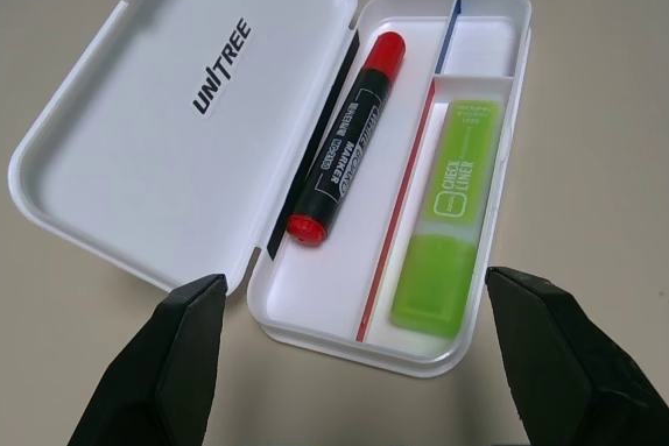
How wide is the red marker located at [346, 139] where the fingers would close on it?
-> 1.7 cm
How much distance separates the camera from the lime-green highlighter located at [448, 218]?
A: 26.6 cm
B: 18.1 cm
C: 38.9 cm
-> B
